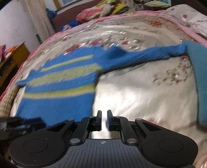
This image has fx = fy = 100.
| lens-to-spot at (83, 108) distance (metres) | 0.20 |
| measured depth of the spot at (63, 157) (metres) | 0.04 |
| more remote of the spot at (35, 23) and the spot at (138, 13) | spot at (35, 23) |
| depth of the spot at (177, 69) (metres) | 0.20 |
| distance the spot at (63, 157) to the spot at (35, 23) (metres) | 2.65 |
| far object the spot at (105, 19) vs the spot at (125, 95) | spot at (105, 19) |
